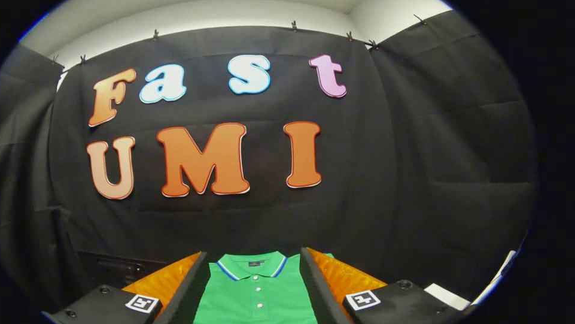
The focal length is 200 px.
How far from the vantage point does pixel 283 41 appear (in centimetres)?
85.4

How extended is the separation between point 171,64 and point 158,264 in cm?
97.3

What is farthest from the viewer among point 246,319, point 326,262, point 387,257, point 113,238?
point 387,257

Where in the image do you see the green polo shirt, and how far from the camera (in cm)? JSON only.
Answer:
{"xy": [256, 311], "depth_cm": 24.1}

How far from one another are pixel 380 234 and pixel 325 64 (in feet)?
3.46

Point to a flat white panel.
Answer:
(446, 296)

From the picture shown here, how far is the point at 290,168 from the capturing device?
2.681ft

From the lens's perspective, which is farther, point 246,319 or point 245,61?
point 245,61

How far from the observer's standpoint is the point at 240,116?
0.78 m

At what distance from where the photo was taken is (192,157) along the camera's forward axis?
71.5 centimetres

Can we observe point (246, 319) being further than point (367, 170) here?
No

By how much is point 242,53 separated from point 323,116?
524 mm

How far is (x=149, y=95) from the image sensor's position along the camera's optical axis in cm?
68.7

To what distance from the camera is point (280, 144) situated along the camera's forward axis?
2.660 feet

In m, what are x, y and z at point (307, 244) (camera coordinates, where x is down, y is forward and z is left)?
(0.428, 0.823, -0.103)

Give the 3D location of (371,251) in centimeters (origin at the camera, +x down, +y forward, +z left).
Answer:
(54.2, 90.8, -48.5)

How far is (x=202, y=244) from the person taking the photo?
70.7 cm

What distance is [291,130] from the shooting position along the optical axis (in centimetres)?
82.5

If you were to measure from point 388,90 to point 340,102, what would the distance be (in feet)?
1.15
